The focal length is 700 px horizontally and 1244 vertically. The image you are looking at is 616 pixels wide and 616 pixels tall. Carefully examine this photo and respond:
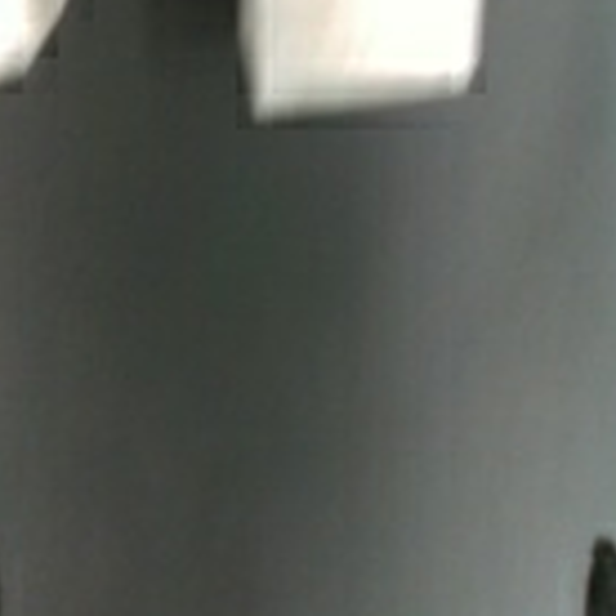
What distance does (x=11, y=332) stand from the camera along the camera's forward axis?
128 millimetres

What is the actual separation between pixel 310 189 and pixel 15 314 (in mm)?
57

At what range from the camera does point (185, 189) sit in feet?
0.421

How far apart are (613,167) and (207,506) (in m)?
0.088

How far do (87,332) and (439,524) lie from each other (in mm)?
76

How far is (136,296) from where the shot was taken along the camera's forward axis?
0.430ft

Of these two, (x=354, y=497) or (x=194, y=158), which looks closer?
(x=194, y=158)

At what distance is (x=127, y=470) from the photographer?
5.42 inches

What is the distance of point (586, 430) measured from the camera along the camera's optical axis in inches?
6.09

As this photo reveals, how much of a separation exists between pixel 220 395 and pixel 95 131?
38mm

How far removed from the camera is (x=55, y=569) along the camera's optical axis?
13.9cm

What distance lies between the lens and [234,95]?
12.6 cm

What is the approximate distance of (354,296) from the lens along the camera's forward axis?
0.139 m

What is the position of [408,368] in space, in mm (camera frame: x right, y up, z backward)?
(20, -7, -144)

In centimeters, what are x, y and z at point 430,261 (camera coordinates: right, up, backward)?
(2.4, 0.5, -14.0)

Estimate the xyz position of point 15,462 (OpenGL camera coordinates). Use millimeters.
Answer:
(-56, -17, -133)

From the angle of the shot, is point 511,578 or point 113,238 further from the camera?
point 511,578

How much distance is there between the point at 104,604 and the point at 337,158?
0.226 ft

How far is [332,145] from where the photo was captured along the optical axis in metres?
0.132

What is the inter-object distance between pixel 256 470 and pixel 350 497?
20mm

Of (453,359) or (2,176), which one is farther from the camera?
(453,359)
